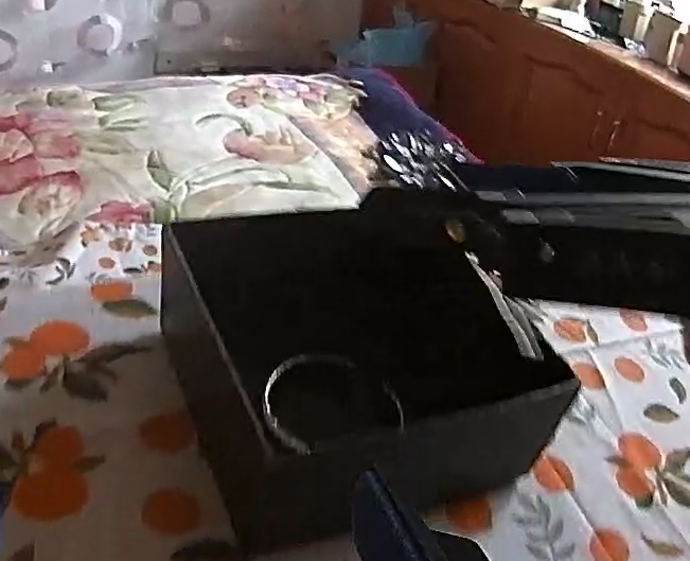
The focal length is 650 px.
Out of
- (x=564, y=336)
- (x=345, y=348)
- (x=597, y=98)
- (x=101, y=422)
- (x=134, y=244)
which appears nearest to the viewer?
(x=101, y=422)

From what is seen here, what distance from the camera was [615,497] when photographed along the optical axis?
26.5 cm

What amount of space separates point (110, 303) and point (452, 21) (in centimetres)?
183.3

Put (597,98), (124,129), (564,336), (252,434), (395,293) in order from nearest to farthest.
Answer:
(252,434) < (395,293) < (564,336) < (124,129) < (597,98)

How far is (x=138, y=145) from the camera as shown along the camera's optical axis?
1.05 m

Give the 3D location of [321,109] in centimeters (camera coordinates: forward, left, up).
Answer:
(133.3, 3.9, 35.4)

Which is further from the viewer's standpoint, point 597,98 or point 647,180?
point 597,98

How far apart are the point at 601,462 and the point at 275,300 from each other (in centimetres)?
17.2

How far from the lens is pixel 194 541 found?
0.676 feet

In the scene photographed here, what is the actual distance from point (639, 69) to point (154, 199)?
3.824 ft

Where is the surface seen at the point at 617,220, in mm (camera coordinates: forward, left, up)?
(136, -61, 14)

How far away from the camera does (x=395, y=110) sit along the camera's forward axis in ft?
4.46

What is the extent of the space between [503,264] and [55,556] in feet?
0.54

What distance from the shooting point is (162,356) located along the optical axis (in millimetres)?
276

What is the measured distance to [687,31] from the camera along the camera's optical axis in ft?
4.73

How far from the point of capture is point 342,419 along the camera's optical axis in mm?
258

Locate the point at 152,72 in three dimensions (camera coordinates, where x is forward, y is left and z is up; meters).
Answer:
(2.019, 0.612, 0.697)

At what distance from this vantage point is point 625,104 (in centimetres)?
142.6

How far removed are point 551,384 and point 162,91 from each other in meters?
1.17

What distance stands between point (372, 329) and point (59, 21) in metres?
1.88

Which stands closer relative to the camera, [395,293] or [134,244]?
[395,293]

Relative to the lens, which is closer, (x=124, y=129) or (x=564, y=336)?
(x=564, y=336)

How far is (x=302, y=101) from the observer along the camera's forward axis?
1.34 m
